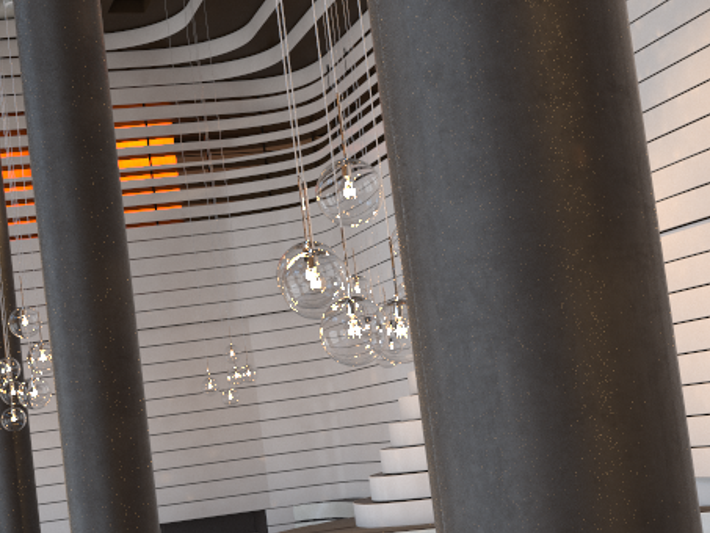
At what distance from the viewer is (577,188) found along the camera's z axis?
1.82 m

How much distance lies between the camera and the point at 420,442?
9.70 meters

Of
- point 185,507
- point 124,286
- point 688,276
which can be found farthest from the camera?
point 185,507

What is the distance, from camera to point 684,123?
7.65 m

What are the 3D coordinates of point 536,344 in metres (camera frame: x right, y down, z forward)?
(0.24, 0.10, 1.80)

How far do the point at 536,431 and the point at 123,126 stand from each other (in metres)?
13.4

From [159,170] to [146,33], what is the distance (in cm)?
139

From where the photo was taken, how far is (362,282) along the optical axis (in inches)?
318

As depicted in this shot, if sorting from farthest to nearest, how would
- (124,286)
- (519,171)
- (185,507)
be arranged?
(185,507)
(124,286)
(519,171)

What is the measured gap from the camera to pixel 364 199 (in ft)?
11.1

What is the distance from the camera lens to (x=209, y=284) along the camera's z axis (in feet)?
47.1

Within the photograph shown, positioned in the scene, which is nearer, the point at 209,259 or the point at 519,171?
the point at 519,171

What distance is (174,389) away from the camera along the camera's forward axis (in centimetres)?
1426

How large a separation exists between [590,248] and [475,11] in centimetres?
35

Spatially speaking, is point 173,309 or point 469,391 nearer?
point 469,391

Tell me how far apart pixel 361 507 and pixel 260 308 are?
4749 mm

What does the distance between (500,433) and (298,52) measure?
41.0ft

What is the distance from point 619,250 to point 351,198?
1590mm

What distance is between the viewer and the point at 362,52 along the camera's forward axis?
13035 millimetres

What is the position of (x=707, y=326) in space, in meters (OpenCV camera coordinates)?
(1.97, 0.34, 7.60)

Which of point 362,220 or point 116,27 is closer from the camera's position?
point 362,220

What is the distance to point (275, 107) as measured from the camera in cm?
1476

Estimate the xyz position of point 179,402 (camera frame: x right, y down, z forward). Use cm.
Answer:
(-178, 139, 1425)
